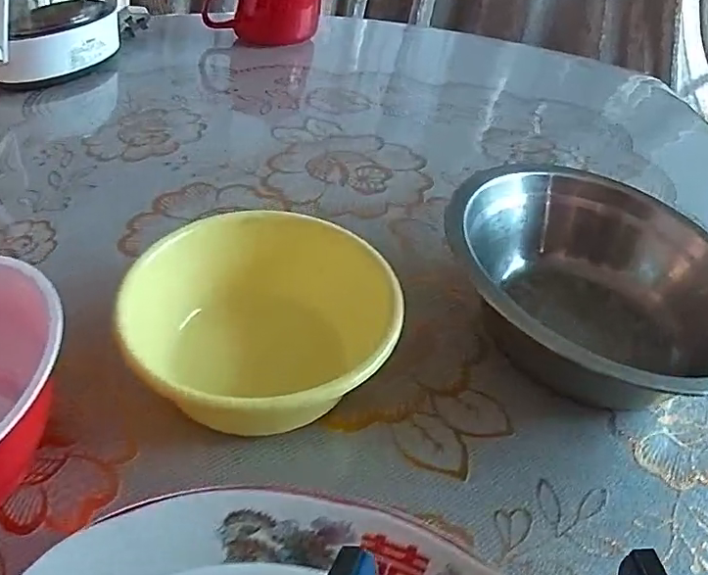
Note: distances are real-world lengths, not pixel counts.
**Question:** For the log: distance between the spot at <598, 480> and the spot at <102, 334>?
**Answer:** 239 mm

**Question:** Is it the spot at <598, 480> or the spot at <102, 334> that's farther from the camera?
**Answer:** the spot at <102, 334>

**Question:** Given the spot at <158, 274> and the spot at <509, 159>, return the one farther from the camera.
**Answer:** the spot at <509, 159>

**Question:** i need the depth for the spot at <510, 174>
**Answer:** 319 mm

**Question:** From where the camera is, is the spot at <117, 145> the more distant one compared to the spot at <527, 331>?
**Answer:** yes

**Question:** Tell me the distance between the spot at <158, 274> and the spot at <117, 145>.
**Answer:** 208 mm

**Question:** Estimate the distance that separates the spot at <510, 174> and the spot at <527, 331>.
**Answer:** 125 mm

